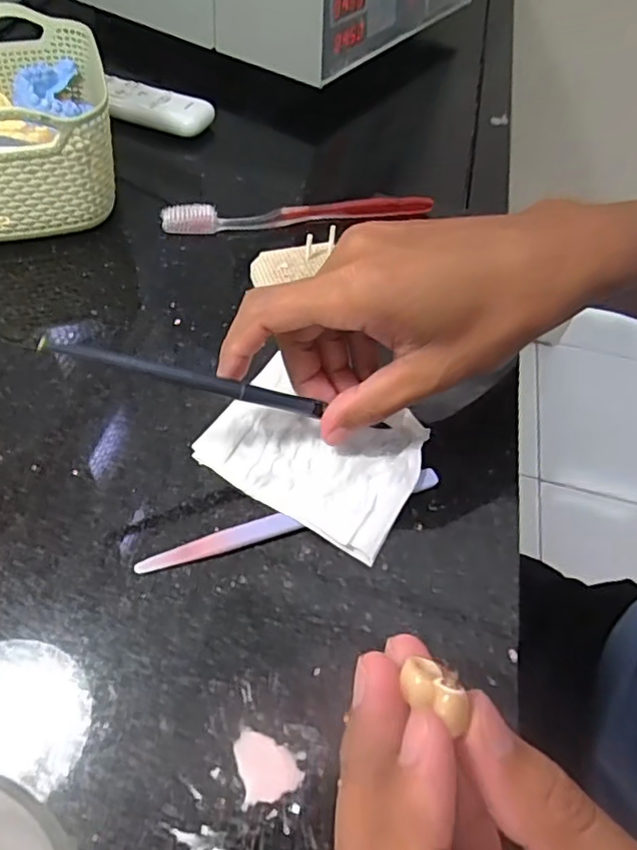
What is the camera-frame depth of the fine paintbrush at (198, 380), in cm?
26.1
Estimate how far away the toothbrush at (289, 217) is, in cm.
41.6
